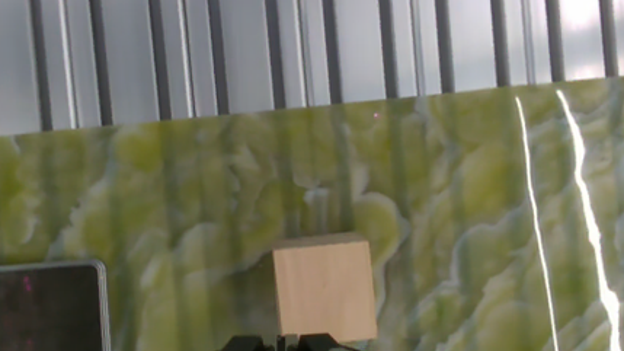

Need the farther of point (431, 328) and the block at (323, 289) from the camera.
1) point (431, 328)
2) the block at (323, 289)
1
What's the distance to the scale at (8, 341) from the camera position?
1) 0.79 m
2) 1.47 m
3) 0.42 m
3
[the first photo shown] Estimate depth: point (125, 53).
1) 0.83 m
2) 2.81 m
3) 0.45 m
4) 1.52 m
3
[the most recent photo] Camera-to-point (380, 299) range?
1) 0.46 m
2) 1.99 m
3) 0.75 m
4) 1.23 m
1
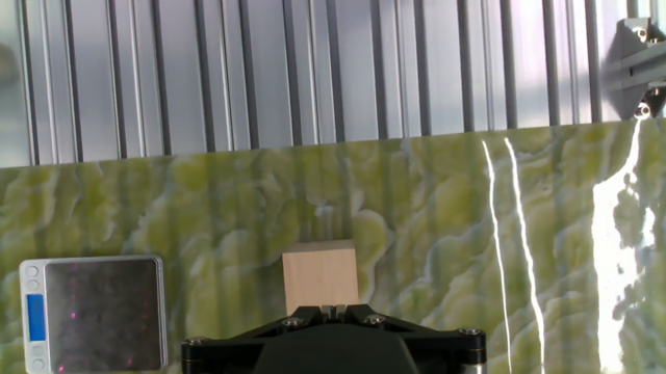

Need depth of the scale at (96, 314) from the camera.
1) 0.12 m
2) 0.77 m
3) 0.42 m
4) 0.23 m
3
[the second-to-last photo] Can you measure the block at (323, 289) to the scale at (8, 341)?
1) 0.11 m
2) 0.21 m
2
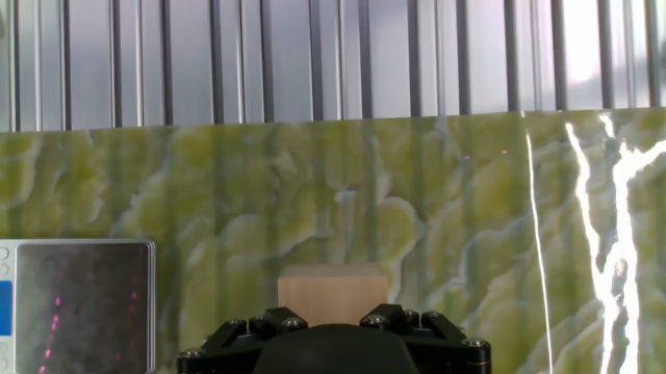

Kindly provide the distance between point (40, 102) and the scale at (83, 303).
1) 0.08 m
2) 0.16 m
2
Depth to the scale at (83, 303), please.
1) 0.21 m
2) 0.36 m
2
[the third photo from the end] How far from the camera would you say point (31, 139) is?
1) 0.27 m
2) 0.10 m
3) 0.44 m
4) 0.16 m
3
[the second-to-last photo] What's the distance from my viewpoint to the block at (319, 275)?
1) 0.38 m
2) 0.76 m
1
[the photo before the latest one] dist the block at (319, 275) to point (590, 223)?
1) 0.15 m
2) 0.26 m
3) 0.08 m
2
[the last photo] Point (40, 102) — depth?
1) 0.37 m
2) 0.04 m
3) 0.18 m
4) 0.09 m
1
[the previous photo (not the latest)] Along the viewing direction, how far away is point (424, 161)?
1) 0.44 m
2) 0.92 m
1
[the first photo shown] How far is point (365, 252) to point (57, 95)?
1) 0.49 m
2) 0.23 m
2
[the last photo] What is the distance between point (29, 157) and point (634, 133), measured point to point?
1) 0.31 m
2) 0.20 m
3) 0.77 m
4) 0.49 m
4
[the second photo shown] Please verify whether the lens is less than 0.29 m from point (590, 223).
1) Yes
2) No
2
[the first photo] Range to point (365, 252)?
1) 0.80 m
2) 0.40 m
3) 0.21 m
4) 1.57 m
2
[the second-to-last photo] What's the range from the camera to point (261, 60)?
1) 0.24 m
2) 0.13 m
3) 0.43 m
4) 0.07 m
3
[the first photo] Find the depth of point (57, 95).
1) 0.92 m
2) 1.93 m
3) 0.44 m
3
